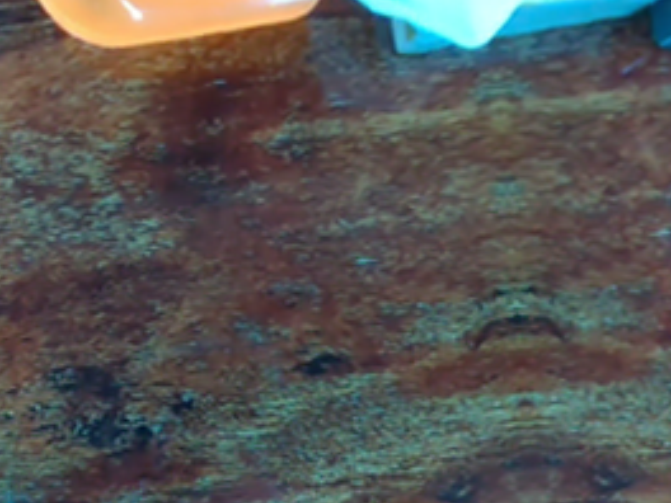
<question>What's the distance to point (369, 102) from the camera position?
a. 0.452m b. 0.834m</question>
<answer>a</answer>
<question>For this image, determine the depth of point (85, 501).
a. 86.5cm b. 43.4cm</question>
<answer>b</answer>
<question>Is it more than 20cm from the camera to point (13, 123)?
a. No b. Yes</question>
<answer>b</answer>
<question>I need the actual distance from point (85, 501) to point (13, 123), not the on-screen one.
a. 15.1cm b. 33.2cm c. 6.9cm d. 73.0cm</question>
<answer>a</answer>
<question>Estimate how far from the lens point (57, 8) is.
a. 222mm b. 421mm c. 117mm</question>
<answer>b</answer>
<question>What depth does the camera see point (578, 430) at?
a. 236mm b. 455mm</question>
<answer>b</answer>
